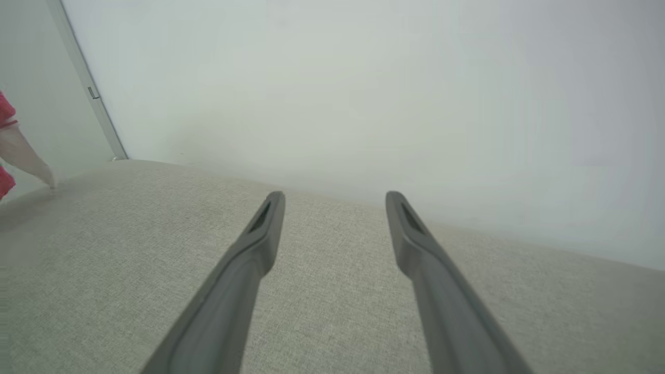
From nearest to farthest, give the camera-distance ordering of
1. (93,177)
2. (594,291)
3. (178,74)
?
1. (594,291)
2. (93,177)
3. (178,74)

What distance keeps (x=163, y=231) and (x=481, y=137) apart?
20.02 inches

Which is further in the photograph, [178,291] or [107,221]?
[107,221]

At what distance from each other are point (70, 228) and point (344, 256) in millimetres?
373

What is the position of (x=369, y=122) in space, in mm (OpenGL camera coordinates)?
(74, 120, -492)

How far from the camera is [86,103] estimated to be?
2.408ft

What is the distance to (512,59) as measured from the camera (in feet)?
1.21

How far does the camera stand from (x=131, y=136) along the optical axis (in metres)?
0.80

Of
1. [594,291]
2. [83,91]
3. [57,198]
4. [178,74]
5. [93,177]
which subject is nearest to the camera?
[594,291]

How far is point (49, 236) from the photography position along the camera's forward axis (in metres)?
0.32

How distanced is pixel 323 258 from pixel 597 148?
45.8cm

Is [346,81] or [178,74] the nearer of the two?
[346,81]

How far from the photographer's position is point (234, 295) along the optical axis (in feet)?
0.22

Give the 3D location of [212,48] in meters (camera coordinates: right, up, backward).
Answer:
(-0.256, 0.294, -0.541)

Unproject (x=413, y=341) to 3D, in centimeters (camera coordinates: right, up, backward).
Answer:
(6.9, -13.0, -20.7)

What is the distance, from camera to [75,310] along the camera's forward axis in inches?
8.87

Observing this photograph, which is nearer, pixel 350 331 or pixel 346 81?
pixel 350 331

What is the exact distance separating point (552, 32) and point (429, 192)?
1.014 feet

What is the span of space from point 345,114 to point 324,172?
0.470ft

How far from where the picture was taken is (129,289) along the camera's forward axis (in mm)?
247

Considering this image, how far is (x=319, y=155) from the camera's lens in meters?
0.57

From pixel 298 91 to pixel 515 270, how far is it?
460 mm

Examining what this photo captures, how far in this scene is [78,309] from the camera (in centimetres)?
22.7
